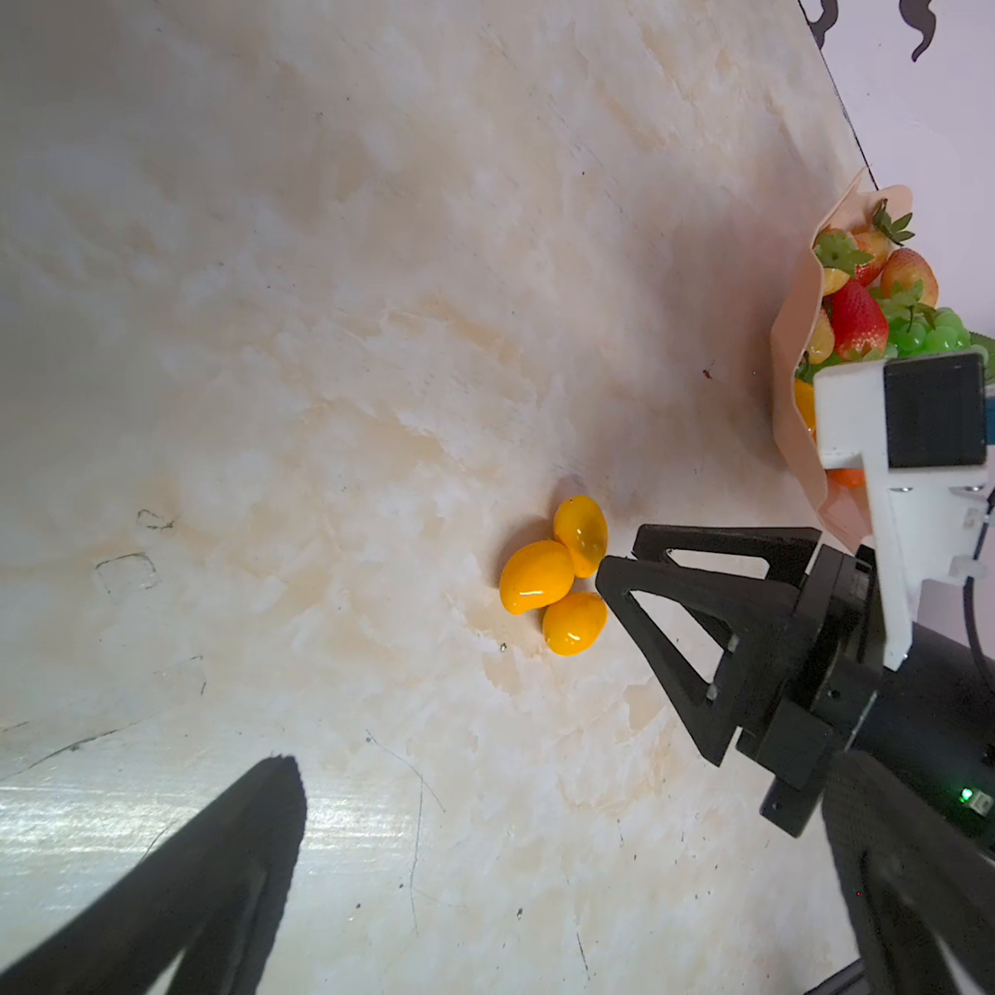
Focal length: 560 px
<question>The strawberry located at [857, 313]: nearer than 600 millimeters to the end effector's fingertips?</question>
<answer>yes</answer>
